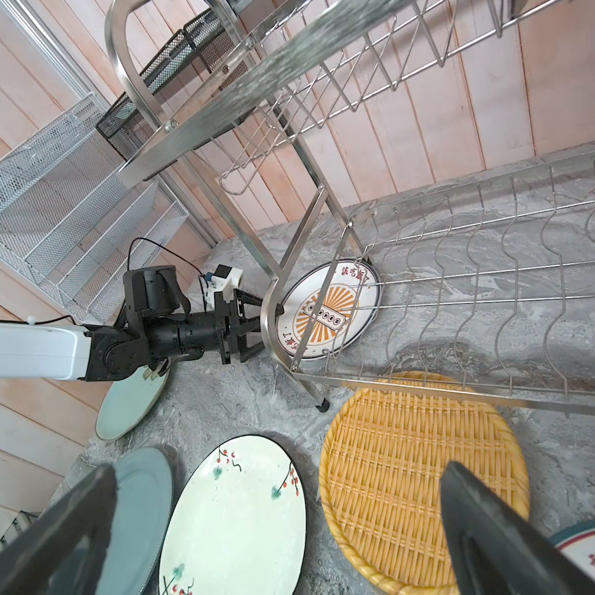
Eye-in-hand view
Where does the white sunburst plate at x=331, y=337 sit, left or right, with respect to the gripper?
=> Right
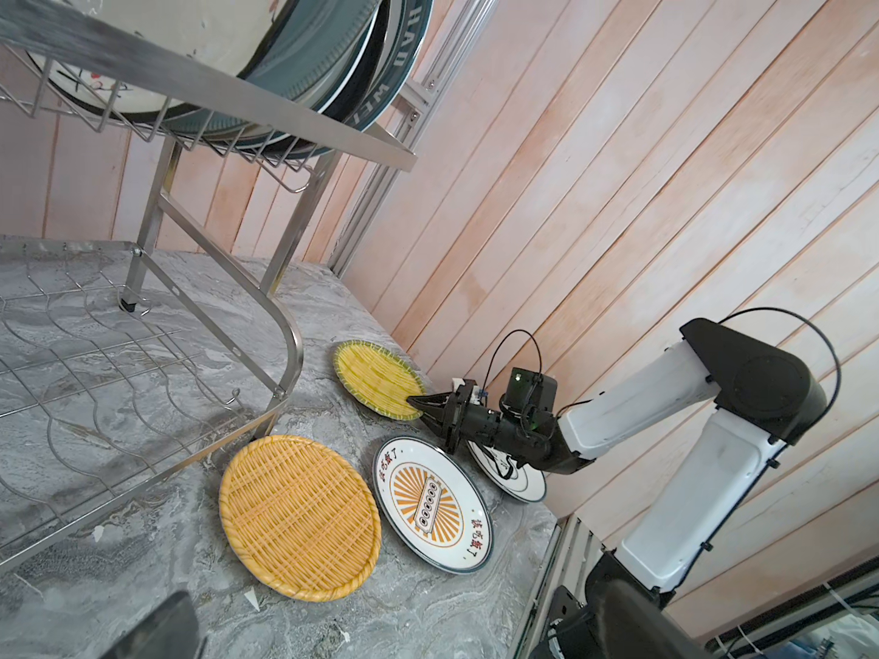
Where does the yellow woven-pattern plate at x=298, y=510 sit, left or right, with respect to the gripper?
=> Left
